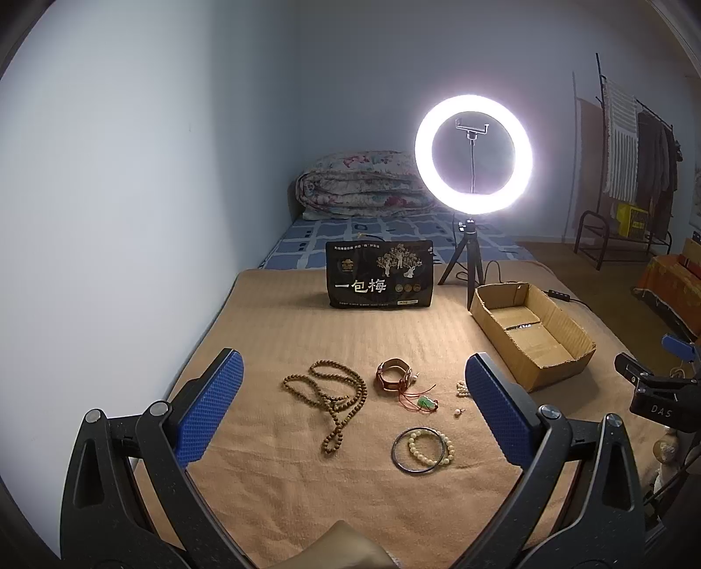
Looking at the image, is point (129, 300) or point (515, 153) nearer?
point (129, 300)

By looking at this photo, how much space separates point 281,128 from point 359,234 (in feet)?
2.024

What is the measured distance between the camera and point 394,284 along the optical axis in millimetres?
590

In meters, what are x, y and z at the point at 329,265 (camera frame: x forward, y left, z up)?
(0.589, 0.048, 0.025)

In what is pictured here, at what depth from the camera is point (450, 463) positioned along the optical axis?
0.272 m

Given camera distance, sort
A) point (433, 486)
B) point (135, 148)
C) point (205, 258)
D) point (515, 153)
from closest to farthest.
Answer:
1. point (433, 486)
2. point (135, 148)
3. point (515, 153)
4. point (205, 258)

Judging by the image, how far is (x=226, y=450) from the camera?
0.292m

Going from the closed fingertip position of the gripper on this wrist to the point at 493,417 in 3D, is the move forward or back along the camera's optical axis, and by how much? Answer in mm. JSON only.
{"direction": "back", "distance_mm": 52}

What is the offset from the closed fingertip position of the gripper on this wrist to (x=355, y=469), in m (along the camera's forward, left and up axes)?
(0.149, -0.005, -0.210)

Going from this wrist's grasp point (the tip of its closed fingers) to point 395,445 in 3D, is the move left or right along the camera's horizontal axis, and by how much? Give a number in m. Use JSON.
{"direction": "right", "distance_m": 0.060}

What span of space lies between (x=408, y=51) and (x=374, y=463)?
1.955m

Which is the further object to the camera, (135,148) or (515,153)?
(515,153)

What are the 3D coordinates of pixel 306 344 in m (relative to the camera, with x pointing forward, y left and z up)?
(0.504, 0.087, -0.131)

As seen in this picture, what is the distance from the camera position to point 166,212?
410mm

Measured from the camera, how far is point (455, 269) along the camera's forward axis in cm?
76.2

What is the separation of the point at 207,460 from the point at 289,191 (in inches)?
47.67

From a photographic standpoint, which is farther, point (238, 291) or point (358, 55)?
point (358, 55)

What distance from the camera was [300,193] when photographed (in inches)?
49.34

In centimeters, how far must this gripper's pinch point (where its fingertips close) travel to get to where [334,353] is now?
36.5

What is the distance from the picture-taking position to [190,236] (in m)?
0.496

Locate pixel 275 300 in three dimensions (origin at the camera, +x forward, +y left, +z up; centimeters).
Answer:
(64.5, 18.7, -5.9)

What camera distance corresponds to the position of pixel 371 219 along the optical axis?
1299mm

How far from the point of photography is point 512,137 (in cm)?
43.6

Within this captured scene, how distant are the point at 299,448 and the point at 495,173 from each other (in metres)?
0.618

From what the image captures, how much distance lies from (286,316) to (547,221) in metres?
2.228

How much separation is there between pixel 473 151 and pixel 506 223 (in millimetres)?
1659

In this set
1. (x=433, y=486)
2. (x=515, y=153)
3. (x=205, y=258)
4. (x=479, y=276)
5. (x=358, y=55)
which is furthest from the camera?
(x=358, y=55)
